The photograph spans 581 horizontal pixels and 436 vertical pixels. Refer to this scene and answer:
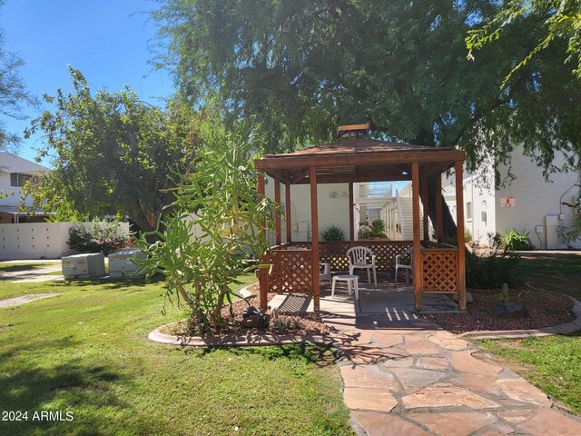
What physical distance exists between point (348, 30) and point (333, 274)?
6167 mm

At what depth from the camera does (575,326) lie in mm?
5535

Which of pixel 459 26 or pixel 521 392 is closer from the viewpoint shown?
pixel 521 392

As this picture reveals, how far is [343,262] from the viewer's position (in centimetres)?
1062

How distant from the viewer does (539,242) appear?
55.9 feet

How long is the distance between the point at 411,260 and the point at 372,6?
19.2 feet

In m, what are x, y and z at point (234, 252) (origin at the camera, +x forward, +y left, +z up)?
(5.77, 0.83, -0.51)

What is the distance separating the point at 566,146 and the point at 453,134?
5668 mm

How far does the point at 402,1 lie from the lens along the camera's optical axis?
831cm

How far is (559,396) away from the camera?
11.2 feet

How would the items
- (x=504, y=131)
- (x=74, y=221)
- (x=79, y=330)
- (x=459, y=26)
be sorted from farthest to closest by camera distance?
(x=74, y=221), (x=504, y=131), (x=459, y=26), (x=79, y=330)

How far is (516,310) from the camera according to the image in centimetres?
591

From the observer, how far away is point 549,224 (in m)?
16.8

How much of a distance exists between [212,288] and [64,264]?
1008 centimetres

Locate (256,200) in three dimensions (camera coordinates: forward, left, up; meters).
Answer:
(6.34, 0.56, 0.29)

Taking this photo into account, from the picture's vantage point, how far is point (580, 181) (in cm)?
1662

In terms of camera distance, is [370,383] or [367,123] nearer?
[370,383]

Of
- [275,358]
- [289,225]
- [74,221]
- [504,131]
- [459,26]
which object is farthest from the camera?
[74,221]

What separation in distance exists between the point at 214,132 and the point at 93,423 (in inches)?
346

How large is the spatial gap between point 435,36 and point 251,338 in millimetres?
6992

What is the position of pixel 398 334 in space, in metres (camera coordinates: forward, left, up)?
(5.41, -1.50, -1.62)

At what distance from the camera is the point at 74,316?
23.6ft
